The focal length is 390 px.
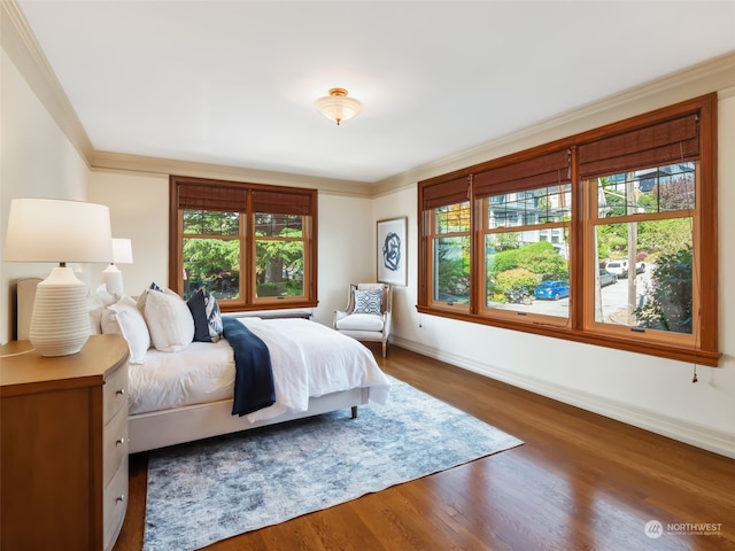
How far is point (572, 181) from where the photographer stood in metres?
3.43

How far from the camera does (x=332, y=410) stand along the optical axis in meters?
2.96

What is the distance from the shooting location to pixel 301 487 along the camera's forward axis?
7.09 feet

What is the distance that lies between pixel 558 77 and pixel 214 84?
2.45m

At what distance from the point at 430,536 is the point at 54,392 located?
166 cm

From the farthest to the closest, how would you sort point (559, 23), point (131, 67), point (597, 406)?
point (597, 406), point (131, 67), point (559, 23)

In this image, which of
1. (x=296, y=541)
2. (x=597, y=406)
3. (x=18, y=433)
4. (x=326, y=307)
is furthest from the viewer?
(x=326, y=307)

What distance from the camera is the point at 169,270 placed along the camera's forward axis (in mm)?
4816

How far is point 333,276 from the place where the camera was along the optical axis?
5.95 metres

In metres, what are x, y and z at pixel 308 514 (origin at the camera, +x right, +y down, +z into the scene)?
(-0.29, 1.19, 1.93)

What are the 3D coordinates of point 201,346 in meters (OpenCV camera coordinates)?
(-1.23, 0.53, 2.88)

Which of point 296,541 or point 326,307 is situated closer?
point 296,541

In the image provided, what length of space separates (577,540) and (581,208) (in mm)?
2596

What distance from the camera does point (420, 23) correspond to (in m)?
2.09

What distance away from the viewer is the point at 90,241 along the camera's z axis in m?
1.69

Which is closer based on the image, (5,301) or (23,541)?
(23,541)

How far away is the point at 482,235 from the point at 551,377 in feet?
5.50

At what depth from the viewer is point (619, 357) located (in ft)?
10.1

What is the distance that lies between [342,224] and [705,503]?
493cm

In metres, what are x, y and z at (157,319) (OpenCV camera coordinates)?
(-1.48, 0.31, 2.74)

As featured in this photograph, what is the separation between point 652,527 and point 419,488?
1.11 meters

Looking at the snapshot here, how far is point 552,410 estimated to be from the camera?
3289mm
